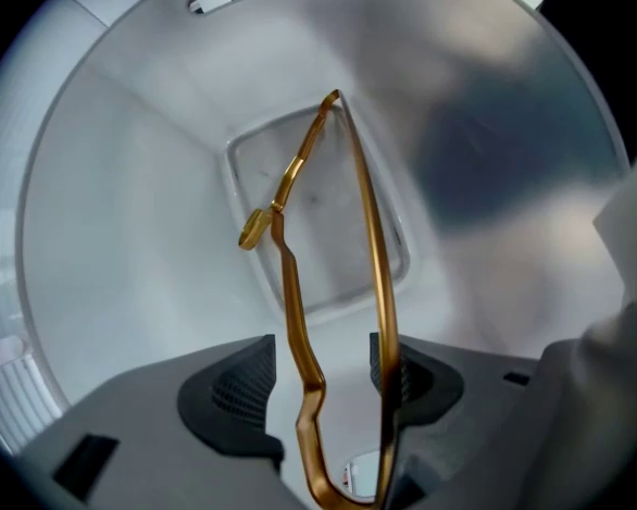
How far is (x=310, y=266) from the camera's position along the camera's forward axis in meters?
0.239

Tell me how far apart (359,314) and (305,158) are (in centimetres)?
25.0

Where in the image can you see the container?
[140,231]

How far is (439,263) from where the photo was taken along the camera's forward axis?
221 mm

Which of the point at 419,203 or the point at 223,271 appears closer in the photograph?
the point at 419,203

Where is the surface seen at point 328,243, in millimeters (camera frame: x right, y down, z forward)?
(15, -17, 234)

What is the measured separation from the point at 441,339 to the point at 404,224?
8.48 inches

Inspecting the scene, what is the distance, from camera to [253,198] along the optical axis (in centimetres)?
24.5

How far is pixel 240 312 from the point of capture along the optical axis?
248mm

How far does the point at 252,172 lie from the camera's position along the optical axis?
0.243 metres

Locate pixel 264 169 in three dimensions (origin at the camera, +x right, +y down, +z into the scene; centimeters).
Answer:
(-8.7, -13.8, 24.1)

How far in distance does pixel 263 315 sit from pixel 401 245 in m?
0.238

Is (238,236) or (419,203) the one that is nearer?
(419,203)

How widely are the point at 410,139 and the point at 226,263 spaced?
0.357 metres

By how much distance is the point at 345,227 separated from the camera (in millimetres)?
230

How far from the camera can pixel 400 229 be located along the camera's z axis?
0.220m

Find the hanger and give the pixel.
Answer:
(292, 298)

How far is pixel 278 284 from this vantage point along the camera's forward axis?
0.809 ft
